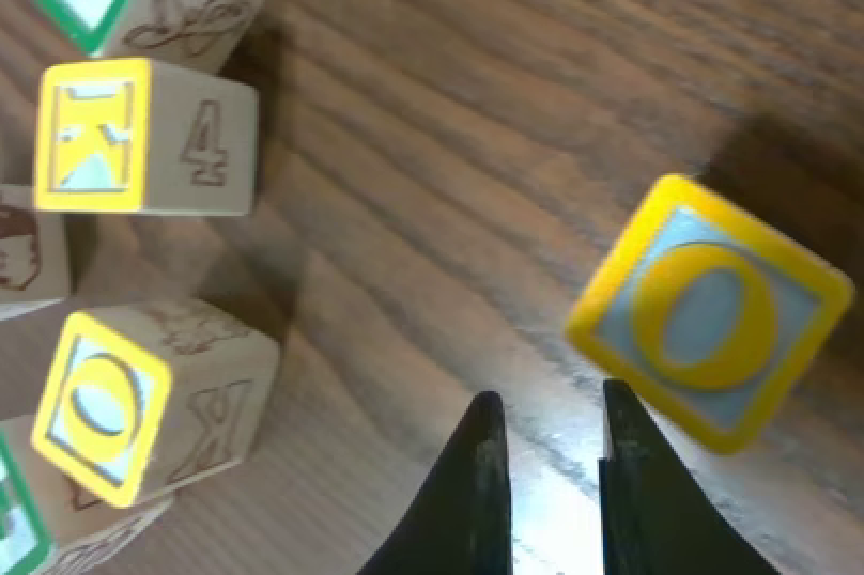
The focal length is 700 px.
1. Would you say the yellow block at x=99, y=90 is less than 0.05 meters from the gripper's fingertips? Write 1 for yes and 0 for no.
0
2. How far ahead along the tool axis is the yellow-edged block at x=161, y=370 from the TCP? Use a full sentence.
The remaining forward travel before the fingers are even with the yellow-edged block at x=161, y=370 is 0.030 meters.
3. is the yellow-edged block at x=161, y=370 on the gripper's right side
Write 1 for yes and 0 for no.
0
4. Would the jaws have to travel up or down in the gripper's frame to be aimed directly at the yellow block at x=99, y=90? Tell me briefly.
The gripper should go up.
